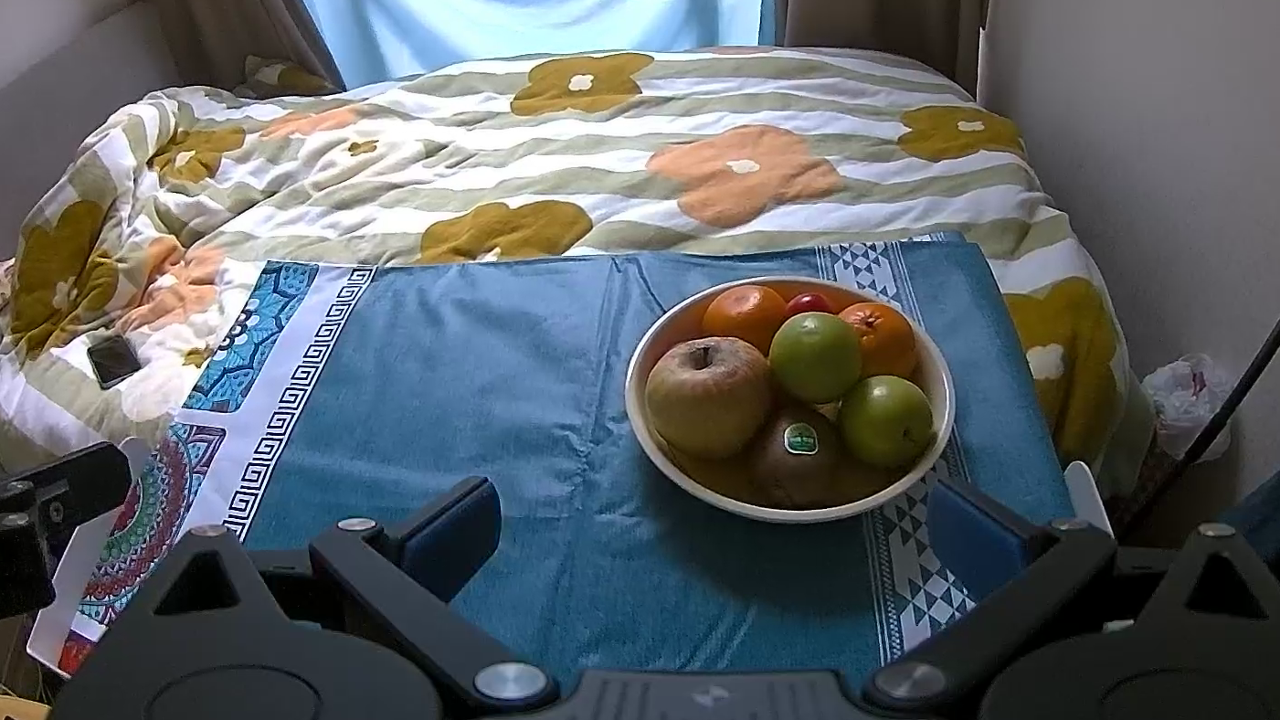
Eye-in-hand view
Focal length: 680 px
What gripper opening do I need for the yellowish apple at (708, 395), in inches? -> approx. 2.9 inches
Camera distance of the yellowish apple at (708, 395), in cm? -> approx. 36.7 centimeters
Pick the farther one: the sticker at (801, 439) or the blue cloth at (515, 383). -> the blue cloth
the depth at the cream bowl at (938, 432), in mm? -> approx. 379 millimeters
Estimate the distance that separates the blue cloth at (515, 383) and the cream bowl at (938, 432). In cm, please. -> approx. 28.3 centimeters
